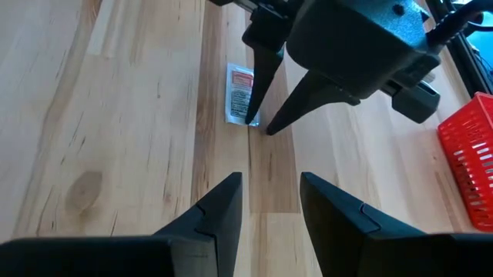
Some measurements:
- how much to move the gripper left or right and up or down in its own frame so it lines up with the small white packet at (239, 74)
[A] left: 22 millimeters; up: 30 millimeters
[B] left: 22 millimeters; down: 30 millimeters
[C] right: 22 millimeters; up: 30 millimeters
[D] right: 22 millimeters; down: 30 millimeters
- [A]
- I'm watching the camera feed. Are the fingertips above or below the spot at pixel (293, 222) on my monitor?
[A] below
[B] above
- [B]
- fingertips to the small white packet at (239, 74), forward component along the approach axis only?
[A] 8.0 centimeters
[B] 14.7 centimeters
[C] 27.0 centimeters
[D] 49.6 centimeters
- [B]
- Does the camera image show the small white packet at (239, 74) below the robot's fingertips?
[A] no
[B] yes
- [A]
